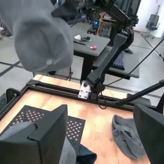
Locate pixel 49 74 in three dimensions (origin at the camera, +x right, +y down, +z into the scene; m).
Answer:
(-0.467, -0.109, 2.171)

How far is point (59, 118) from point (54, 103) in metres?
0.69

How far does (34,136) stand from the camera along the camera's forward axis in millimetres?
62

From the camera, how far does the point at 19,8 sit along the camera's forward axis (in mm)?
365

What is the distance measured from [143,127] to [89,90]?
76.9cm

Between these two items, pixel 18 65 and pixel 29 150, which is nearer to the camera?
pixel 29 150

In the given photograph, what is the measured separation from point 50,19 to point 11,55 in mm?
3233

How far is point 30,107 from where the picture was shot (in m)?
0.51

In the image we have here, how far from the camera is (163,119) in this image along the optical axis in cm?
7.8

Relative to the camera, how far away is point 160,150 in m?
0.07

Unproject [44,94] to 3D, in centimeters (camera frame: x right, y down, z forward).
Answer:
(-20.4, 6.6, 80.9)

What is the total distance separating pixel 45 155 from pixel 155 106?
2.935 feet

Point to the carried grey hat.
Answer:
[42,38]

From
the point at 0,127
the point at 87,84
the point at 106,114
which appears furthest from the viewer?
the point at 87,84

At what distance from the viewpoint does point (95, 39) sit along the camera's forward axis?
1.42m

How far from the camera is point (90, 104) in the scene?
0.79 metres

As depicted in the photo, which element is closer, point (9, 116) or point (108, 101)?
point (9, 116)

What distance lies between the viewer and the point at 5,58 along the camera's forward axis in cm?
309.3
